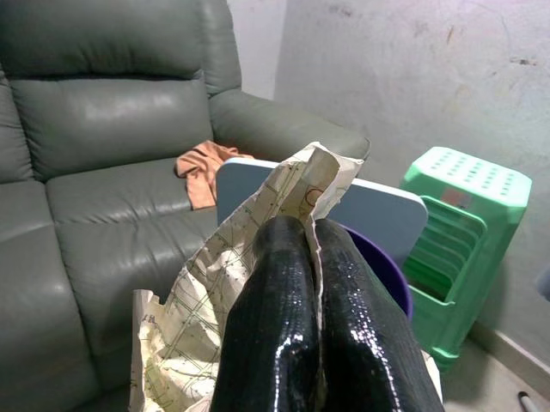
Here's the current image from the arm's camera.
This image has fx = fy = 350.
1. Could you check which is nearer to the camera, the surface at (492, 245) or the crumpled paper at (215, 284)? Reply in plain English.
Of the surface at (492, 245) and the crumpled paper at (215, 284), nearest the camera position is the crumpled paper at (215, 284).
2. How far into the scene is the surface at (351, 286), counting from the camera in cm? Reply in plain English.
The depth at the surface at (351, 286) is 6.5 centimeters.
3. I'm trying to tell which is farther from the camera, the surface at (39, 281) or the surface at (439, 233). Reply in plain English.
Between the surface at (39, 281) and the surface at (439, 233), the one lying at greater depth is the surface at (439, 233).
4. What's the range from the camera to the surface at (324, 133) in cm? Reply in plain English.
The depth at the surface at (324, 133) is 96.7 centimeters.
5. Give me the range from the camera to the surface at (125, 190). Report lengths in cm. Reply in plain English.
The range from the camera to the surface at (125, 190) is 85.3 centimeters.
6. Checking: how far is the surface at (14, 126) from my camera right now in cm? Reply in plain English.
The surface at (14, 126) appears at a camera distance of 86.6 centimeters.
